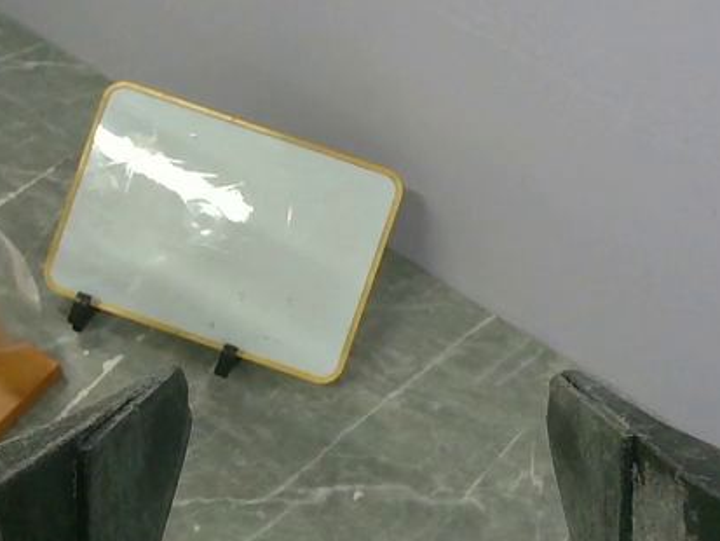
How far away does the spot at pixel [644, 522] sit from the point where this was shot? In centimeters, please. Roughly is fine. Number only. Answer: 9
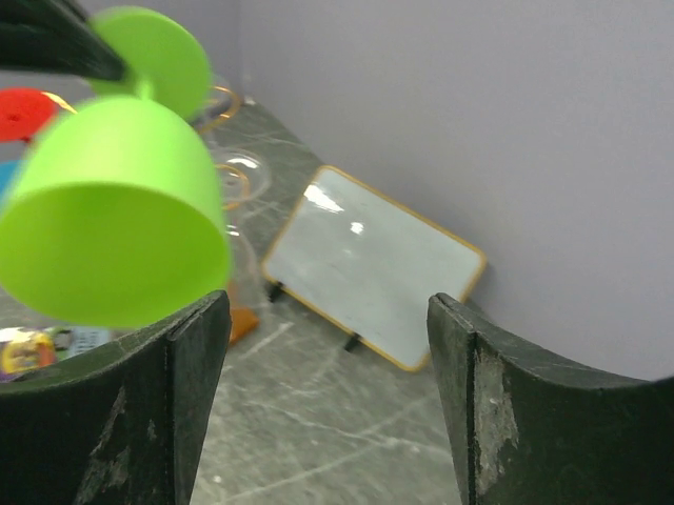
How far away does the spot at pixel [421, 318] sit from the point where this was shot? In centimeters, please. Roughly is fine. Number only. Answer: 62
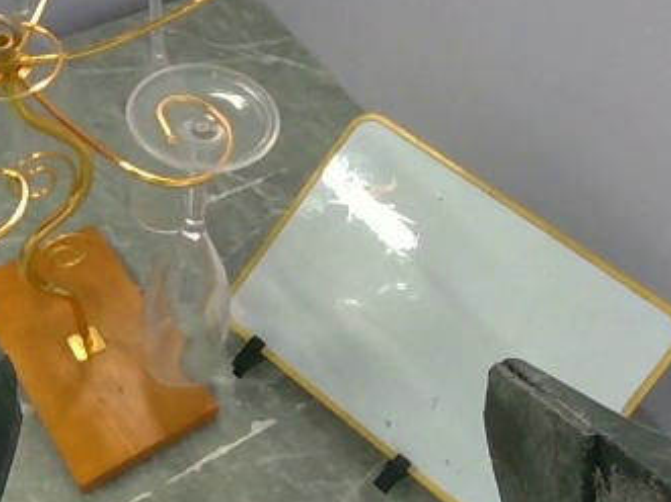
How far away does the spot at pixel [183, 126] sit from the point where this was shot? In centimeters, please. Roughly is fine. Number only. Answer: 36
